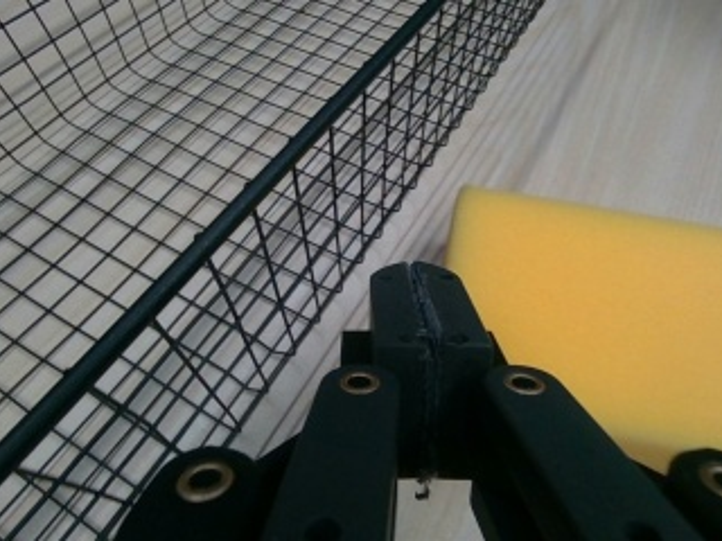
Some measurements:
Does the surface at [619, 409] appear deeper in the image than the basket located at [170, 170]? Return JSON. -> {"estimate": false}
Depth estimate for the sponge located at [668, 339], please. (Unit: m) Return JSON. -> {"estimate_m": 0.127}
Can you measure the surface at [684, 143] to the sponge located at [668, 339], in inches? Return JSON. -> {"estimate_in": 4.7}
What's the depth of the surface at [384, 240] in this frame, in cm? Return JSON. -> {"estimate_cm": 17.7}
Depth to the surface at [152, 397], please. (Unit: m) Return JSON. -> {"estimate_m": 0.146}
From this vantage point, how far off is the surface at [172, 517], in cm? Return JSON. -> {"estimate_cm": 5.0}
